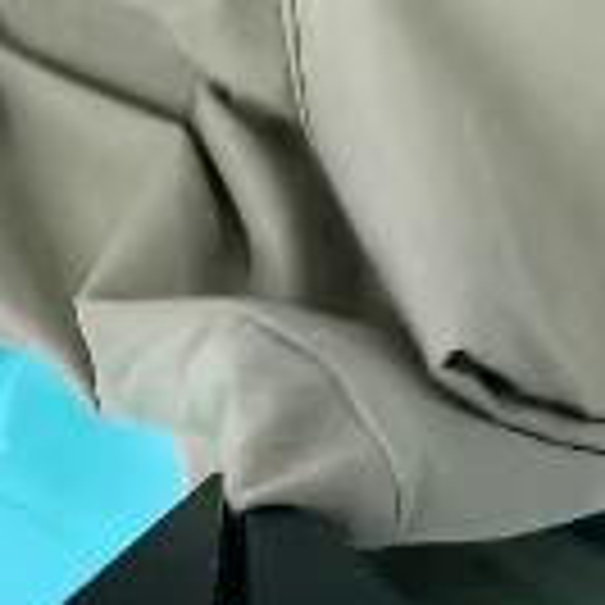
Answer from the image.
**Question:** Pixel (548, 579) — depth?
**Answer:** roughly 7.1 in

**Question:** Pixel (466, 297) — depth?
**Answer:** roughly 6.6 in

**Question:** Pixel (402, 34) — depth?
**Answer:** roughly 6.5 in

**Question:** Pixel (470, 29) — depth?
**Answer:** roughly 6.5 in

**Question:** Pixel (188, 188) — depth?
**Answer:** roughly 7.7 in

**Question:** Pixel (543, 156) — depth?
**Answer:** roughly 6.5 in

